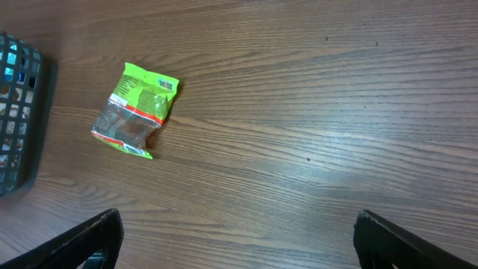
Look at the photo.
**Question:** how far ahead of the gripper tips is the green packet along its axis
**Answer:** About 33.7 cm, forward only.

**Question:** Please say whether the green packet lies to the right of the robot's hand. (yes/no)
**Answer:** no

